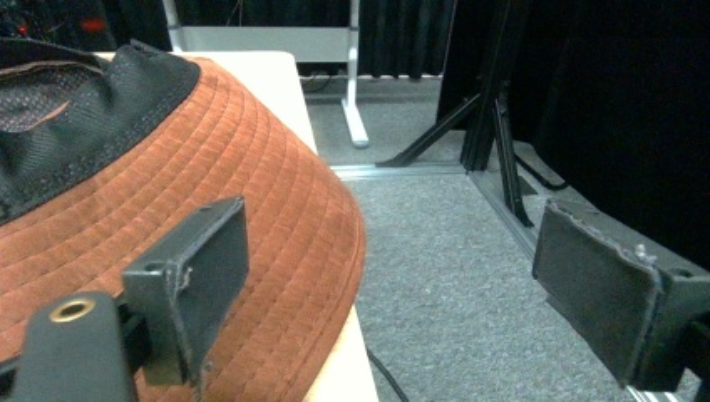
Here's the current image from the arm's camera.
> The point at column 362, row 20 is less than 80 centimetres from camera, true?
Nope.
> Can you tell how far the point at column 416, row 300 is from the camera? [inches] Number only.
37
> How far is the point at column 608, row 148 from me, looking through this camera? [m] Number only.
1.00
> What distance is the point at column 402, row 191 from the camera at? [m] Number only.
1.30
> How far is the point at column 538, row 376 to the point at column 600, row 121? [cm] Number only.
71
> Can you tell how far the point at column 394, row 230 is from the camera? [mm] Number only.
1135
